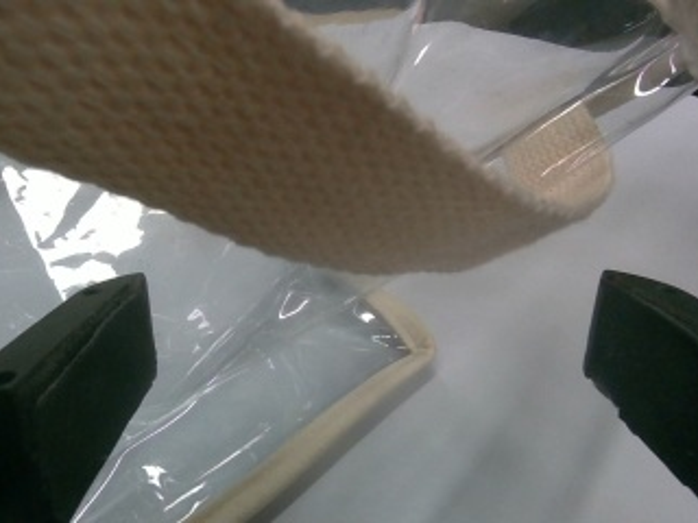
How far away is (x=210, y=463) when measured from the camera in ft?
0.464

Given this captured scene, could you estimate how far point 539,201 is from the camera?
63 millimetres

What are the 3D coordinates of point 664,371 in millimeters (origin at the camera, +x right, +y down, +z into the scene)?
(46, 16, 71)

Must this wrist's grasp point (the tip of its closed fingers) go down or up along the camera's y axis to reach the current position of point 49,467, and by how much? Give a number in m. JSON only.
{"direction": "down", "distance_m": 0.018}

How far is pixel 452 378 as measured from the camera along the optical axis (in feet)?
0.612

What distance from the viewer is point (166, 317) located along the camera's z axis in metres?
0.181

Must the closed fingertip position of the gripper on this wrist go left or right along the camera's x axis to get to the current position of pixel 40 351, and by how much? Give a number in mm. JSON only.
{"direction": "left", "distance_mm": 44}

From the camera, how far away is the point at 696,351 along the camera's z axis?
0.065 m

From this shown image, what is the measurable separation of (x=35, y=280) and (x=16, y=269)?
0.011 meters

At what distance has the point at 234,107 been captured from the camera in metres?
0.043

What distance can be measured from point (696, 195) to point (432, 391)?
0.951ft

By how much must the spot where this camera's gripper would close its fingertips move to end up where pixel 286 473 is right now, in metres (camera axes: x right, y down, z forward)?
(-0.021, 0.054, 0.023)

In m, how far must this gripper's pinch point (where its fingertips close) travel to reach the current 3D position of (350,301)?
0.080

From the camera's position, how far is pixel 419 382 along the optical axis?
18.2 cm

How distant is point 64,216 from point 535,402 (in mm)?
220

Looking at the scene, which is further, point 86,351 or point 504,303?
point 504,303

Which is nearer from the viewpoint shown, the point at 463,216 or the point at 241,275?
the point at 463,216

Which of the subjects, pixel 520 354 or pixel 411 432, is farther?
pixel 520 354

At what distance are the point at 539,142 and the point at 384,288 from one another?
10.3cm

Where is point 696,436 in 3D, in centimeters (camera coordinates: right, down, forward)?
(4.7, 2.4, 6.7)

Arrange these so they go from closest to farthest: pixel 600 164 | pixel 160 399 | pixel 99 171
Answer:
1. pixel 99 171
2. pixel 600 164
3. pixel 160 399

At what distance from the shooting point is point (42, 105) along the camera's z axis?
0.038m

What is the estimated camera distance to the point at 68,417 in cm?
6.0

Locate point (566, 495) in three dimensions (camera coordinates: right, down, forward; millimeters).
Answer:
(71, 77, 160)

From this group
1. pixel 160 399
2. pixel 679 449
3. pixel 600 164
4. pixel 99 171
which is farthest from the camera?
pixel 160 399

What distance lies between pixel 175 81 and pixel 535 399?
0.603 feet

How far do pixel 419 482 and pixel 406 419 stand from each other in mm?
22
